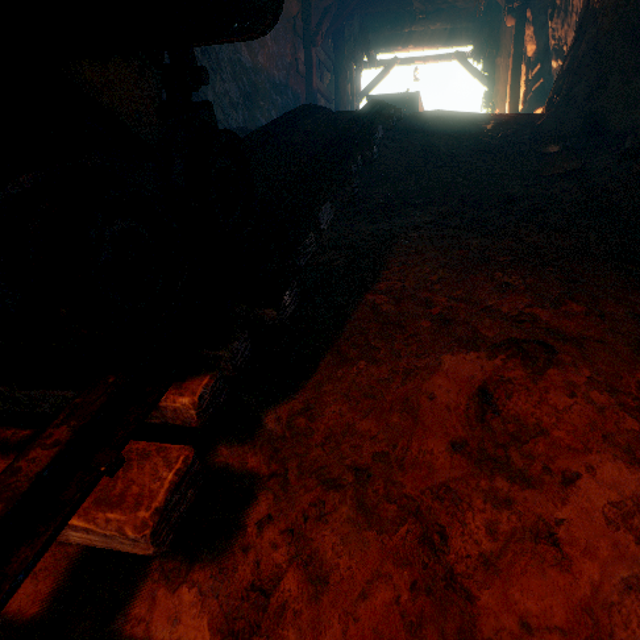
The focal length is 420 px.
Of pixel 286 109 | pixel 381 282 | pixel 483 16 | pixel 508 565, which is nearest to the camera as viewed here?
pixel 508 565

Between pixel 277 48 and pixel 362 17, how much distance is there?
4058 mm

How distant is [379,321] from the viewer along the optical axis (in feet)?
5.30

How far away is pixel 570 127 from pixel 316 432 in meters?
4.33

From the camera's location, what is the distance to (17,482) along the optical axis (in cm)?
79

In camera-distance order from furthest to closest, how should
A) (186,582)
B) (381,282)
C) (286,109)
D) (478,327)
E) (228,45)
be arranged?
(286,109) → (228,45) → (381,282) → (478,327) → (186,582)

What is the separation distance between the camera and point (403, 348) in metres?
1.46

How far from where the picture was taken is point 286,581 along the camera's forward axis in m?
0.96

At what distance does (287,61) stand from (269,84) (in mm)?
934

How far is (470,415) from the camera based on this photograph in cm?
114

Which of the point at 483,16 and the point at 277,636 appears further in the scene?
the point at 483,16

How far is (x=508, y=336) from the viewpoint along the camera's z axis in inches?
52.0

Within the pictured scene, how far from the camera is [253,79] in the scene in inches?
337

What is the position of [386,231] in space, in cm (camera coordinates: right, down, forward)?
(41, -52, 255)

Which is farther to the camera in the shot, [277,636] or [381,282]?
[381,282]

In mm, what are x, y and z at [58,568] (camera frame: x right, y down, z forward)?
(-601, 580, 987)

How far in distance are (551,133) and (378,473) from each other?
4.44 meters

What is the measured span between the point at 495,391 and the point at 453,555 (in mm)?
475

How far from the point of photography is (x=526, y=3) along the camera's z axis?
7964mm

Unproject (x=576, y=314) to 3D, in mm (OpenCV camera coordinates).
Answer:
(878, -17, 1373)

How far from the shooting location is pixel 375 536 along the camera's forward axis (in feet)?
3.21

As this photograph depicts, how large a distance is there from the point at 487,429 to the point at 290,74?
10.4 m

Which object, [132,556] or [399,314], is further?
[399,314]
